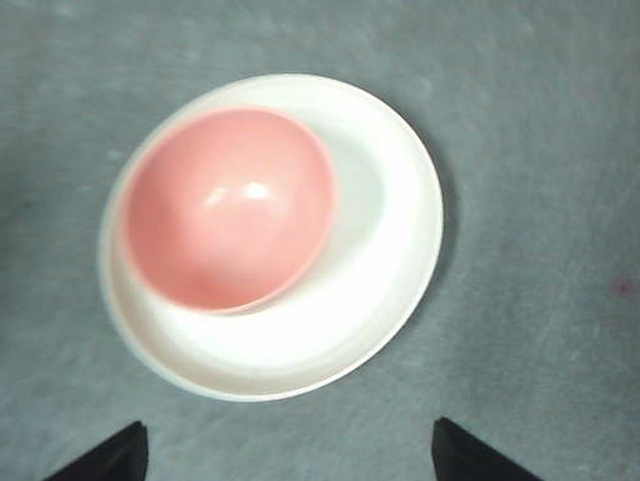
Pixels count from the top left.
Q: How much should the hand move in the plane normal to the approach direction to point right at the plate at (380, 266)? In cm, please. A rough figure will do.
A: right: 5, then down: 3
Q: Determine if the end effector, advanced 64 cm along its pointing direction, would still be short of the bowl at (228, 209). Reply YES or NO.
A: NO.
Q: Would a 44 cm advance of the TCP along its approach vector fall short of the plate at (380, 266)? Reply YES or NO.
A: NO.
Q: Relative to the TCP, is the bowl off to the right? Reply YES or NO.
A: NO.
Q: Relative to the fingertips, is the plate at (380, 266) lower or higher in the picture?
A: Higher.
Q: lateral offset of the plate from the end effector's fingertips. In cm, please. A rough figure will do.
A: right: 5
